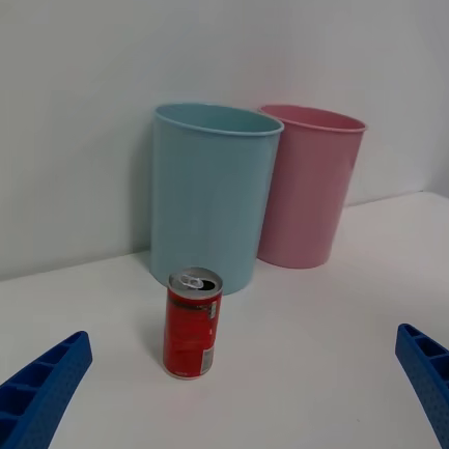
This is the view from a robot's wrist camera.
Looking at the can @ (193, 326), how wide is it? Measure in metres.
about 0.048 metres
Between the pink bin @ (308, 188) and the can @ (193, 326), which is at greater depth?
the pink bin
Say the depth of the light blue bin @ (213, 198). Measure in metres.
about 0.481 metres
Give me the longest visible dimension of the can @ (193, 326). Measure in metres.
about 0.110 metres
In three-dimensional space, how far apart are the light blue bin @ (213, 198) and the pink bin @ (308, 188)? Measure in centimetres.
about 16.2 centimetres
